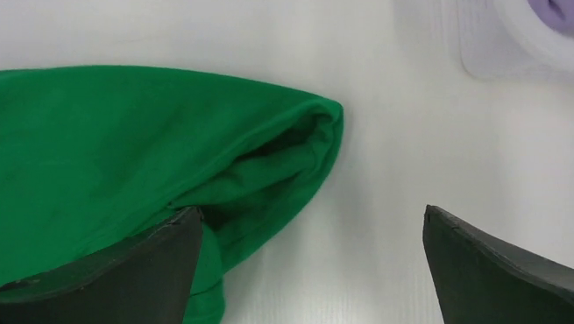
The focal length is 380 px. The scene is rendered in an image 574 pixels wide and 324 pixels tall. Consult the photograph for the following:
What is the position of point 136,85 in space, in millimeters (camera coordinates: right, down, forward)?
(-90, -46, 235)

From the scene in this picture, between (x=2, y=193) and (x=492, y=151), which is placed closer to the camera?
(x=2, y=193)

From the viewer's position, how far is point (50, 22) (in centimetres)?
25.5

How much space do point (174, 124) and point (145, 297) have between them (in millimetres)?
151

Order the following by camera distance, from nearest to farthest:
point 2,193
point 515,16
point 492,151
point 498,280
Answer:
point 498,280 → point 515,16 → point 2,193 → point 492,151

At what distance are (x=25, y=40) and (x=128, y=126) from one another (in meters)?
0.091

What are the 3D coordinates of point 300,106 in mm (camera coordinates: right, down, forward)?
(8, -34, 231)

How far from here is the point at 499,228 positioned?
243 mm

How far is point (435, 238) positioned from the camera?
0.129 m

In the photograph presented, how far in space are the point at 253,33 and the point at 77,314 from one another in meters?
0.219

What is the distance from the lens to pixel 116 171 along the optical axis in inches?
9.19

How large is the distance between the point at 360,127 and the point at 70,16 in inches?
7.95

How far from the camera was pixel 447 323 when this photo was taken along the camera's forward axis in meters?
0.118

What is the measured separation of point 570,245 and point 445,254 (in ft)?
0.626

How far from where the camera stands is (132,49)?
25.4 centimetres

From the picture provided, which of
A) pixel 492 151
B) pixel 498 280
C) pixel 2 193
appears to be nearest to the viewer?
pixel 498 280

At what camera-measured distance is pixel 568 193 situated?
0.817 feet

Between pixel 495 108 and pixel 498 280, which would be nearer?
pixel 498 280

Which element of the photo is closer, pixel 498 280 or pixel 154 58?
pixel 498 280

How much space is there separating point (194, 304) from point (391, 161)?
15.1cm

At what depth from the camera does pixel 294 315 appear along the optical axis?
0.230m

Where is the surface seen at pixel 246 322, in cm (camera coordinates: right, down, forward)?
(-2.4, 9.8, 22.9)

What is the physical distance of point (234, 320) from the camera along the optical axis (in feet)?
0.750
